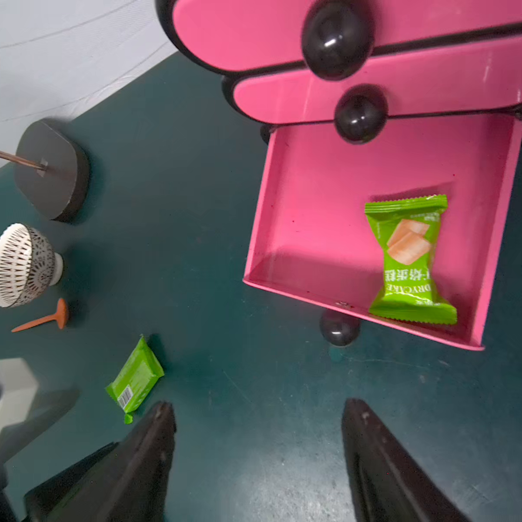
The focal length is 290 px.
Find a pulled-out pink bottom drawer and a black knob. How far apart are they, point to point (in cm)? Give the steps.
Pulled-out pink bottom drawer: pixel (316, 258), depth ≈ 26.7 cm
Black knob: pixel (336, 37), depth ≈ 12.2 cm
Difference in the image plane ≈ 9.1 cm
Depth difference = 26.7 - 12.2 = 14.5 cm
Distance = sqrt(difference in the image plane^2 + depth difference^2) = sqrt(9.1^2 + 14.5^2) = 17.1 cm
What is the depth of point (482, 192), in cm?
21.3
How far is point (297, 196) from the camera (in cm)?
27.7
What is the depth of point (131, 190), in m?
0.415
